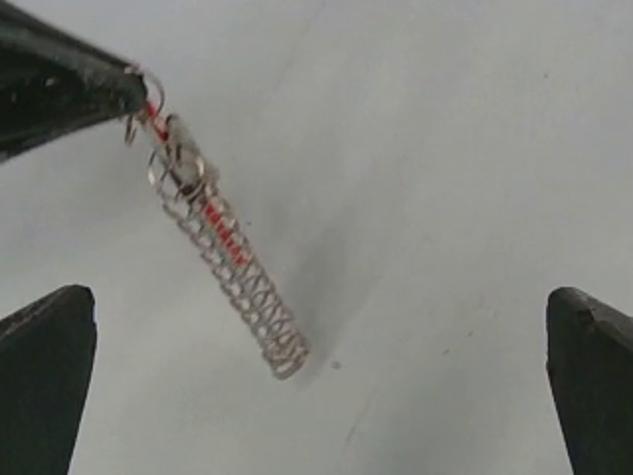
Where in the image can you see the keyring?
(226, 256)

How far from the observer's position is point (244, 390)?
41.0 cm

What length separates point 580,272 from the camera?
412 millimetres

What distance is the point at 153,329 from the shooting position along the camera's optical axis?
1.418 feet

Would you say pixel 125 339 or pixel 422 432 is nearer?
pixel 422 432

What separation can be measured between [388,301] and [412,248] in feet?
0.112

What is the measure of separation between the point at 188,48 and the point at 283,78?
0.073 m

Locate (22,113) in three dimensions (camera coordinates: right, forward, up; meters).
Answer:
(-0.100, 0.262, 0.042)

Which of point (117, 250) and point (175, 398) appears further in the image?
point (117, 250)

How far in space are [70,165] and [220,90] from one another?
4.21 inches

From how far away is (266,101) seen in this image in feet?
1.611

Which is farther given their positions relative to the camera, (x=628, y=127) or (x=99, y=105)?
(x=628, y=127)

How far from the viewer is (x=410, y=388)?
1.302 feet

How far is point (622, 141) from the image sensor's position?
0.442 m

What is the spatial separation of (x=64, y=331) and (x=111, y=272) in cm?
32.9

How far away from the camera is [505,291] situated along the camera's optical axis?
1.354ft

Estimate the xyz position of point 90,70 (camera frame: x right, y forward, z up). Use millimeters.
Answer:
(-76, 259, 56)

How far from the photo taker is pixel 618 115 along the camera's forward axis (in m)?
0.450
